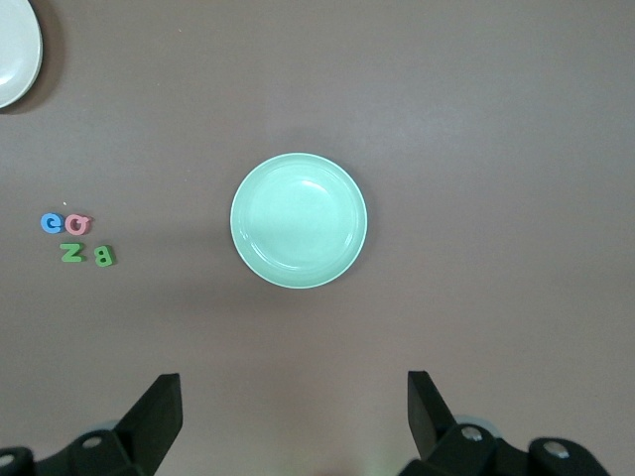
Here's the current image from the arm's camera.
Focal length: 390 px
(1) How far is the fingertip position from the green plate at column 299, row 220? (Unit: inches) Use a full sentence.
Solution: The separation between the fingertips and the green plate measures 16.6 in.
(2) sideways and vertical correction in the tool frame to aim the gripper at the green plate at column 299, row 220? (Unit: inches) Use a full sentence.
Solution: To line the gripper up with the green plate at column 299, row 220 in its own frame, it should move 0.6 in to the left and 1.6 in up.
